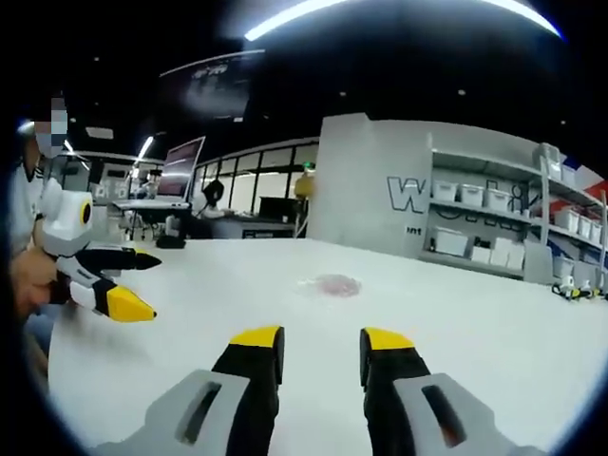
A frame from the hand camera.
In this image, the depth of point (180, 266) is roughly 37.1 cm.
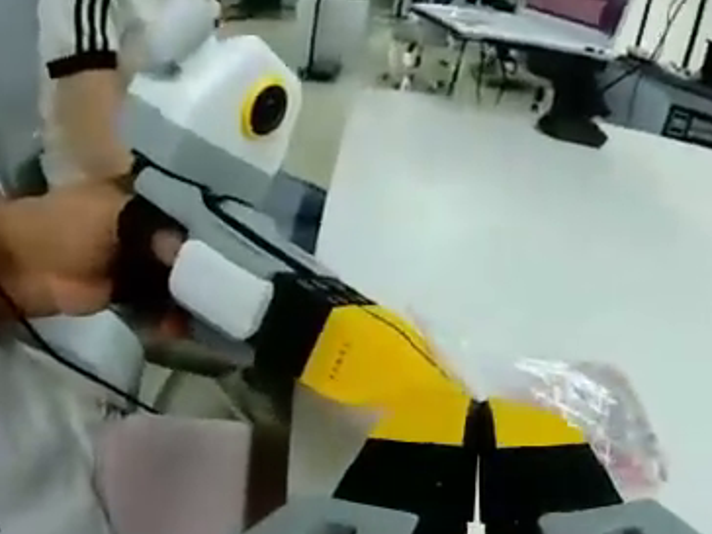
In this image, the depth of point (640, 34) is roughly 337.7 cm.
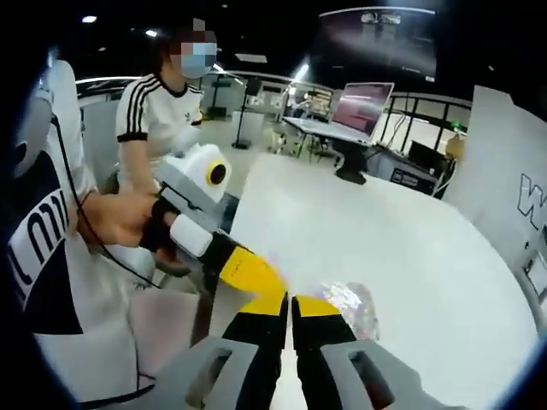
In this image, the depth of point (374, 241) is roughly 28.8 cm.
